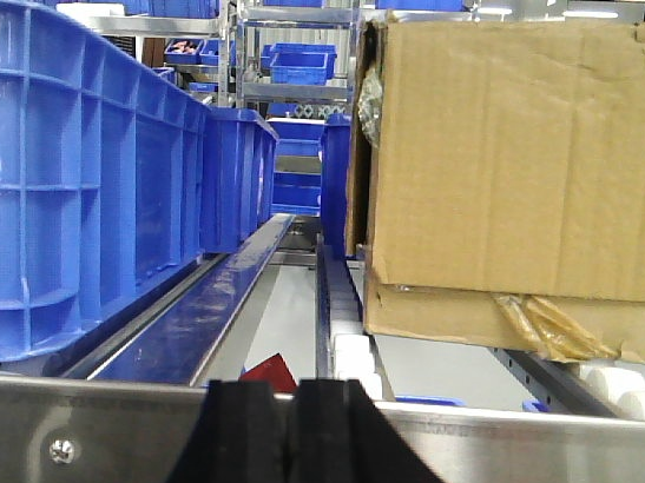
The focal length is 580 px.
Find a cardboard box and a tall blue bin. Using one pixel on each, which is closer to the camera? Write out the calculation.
Cardboard box: at (512, 171), depth ≈ 33.7 cm
Tall blue bin: at (336, 136), depth ≈ 68.9 cm
Compare the depths: 33.7 < 68.9
Answer: cardboard box
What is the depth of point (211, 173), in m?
0.663
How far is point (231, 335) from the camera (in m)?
0.340
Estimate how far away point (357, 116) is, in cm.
36.1
